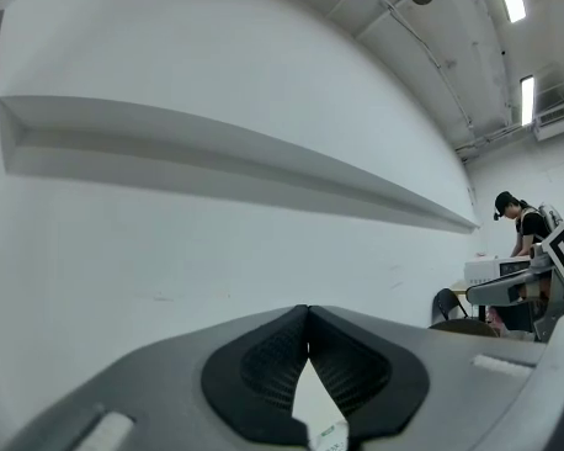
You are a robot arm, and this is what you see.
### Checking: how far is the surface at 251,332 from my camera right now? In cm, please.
Close to 8.0 centimetres.

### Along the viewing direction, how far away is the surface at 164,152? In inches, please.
Roughly 20.1 inches.

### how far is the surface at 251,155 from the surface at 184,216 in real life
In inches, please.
My estimate is 11.4 inches.

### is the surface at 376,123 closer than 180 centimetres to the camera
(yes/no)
yes

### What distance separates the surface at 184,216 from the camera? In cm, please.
That's 51.5 centimetres.

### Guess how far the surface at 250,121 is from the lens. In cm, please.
About 48.1 centimetres from the camera.

